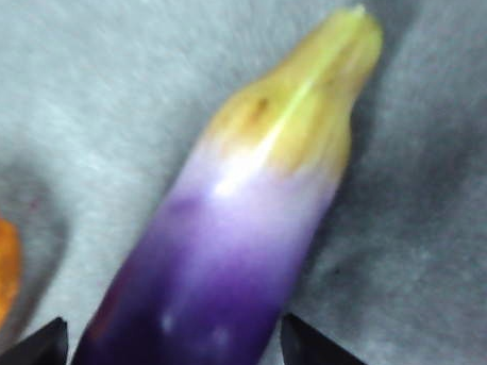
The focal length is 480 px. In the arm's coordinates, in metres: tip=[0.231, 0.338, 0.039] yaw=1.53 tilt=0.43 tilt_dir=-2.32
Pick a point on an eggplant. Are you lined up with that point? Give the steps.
Eggplant: at (197, 326)
Going straight down, the gripper lands at: (177, 331)
Offset right in the image: about 0.012 m
Offset up in the image: about 0.010 m
Image right, in the arm's axes = (cos(yaw), sin(yaw)) = (cos(1.53), sin(1.53)) = (0.041, 0.999)
Image up, in the arm's axes = (-sin(yaw), cos(yaw)) = (-0.999, 0.041)
Move = offset right * image right + offset up * image up = 0.012 * (0.041, 0.999) + 0.010 * (-0.999, 0.041) = (-0.009, 0.012) m
Goal = tip + move = (0.231, 0.338) + (-0.009, 0.012) = (0.222, 0.350) m
Distance to move = sqrt((-0.009)^2 + 0.012^2) = 0.015 m
Lined up (within 0.02 m)? 0.015 < 0.02, so yes
